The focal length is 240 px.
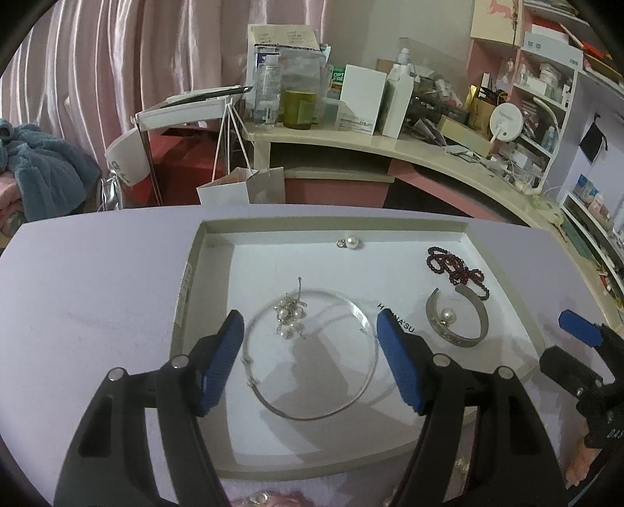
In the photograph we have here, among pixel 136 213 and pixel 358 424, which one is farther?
pixel 136 213

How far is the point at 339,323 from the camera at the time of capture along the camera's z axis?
0.171 m

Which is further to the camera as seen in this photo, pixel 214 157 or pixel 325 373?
pixel 214 157

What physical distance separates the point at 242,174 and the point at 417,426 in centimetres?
53.2

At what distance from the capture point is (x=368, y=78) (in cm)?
48.2

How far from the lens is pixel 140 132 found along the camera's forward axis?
36.1cm

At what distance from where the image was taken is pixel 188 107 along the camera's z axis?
1.195 ft

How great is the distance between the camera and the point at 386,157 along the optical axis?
2.222ft

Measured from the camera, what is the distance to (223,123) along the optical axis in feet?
1.343

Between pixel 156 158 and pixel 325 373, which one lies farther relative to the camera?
pixel 156 158

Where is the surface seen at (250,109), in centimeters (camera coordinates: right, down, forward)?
(-14.7, -35.5, 49.2)

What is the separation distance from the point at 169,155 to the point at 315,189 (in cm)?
38.6

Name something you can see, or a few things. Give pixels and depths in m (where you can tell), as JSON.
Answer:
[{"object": "single pearl", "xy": [351, 243], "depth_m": 0.225}, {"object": "silver cuff", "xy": [460, 323], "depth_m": 0.177}, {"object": "pearl cluster earring", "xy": [290, 311], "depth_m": 0.172}, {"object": "shallow white tray", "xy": [195, 273], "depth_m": 0.164}, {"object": "dark red bead strand", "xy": [456, 269]}, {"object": "thin silver hoop bangle", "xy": [312, 417]}]

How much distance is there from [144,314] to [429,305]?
0.236m

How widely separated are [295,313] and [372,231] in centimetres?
11.7

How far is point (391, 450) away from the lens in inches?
4.16

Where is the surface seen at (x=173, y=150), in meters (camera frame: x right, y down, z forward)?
(-0.343, -0.261, 0.485)

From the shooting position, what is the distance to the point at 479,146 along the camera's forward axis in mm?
664
